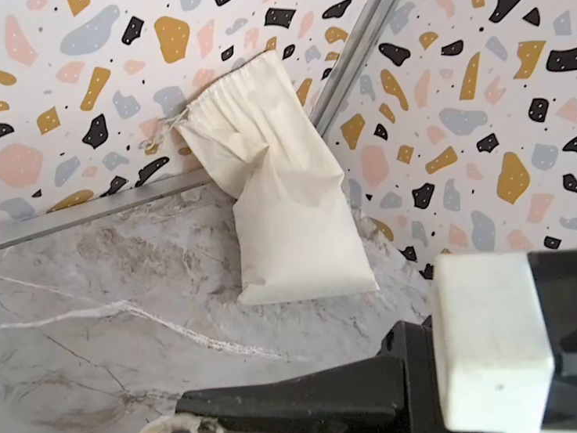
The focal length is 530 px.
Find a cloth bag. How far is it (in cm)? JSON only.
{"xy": [256, 143], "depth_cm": 64.8}
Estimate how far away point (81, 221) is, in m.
0.62
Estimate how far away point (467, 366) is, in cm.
10.8
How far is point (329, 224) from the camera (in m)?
0.62
